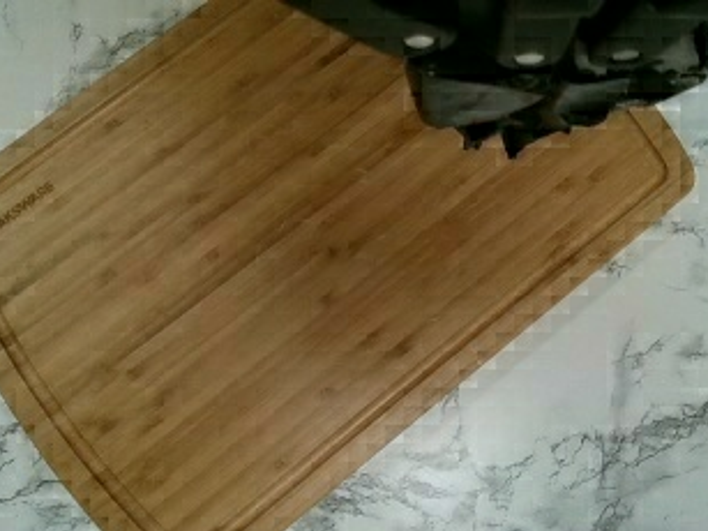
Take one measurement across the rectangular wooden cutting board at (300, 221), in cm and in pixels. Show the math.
True span ≈ 29.6 cm
Edge pixels: (155, 40), (439, 395)
Apparent span = √((439 − 155)² + (395 − 40)²) = 455 px
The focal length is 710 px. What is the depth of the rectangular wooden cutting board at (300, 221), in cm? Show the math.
Distance = focal length × true span / apparent span = 710 × 29.6 / 455 = 46.2 cm
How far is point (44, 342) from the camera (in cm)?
43.7
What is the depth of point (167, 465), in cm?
41.9
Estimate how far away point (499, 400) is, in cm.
43.1
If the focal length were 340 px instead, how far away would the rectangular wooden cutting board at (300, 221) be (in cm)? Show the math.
Distance = focal length × true span / apparent span = 340 × 29.6 / 455 = 22.1 cm
